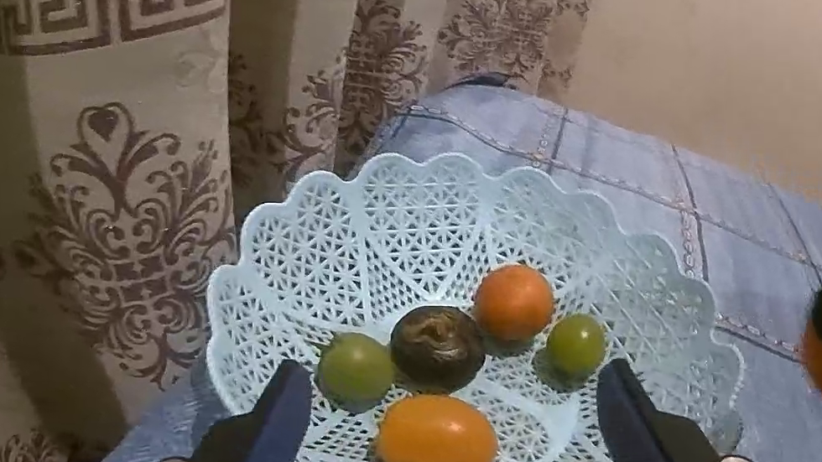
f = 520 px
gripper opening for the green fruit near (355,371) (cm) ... 3
